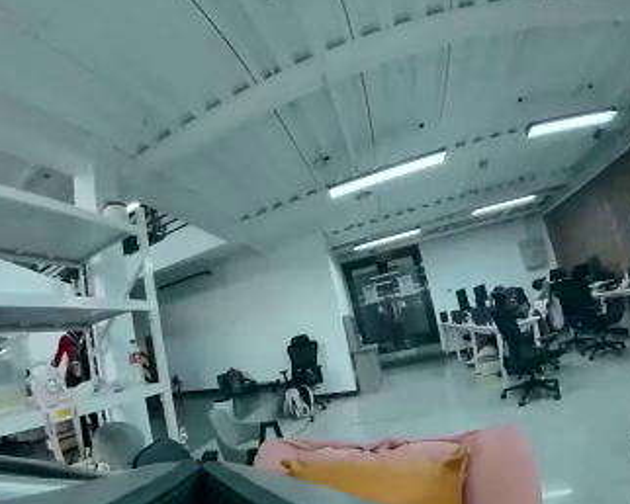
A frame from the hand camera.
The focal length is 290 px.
[request] What's nearer the camera in this picture, the point at (204, 112) or the cushion at pixel (392, 481)?
[reply] the cushion at pixel (392, 481)
[request] What's nearer the camera in this picture, the point at (405, 202) or the point at (179, 229)?
[reply] the point at (179, 229)
[request] What's nearer the camera in this picture, the point at (294, 323) or the point at (10, 202)?
[reply] the point at (10, 202)
[request] How far away does the point at (319, 79) sit from the point where this was shot? No need to be exact.
[reply] about 200 cm
[request] Does the point at (231, 67) sit beyond the 100 cm mark from the camera?
[reply] yes
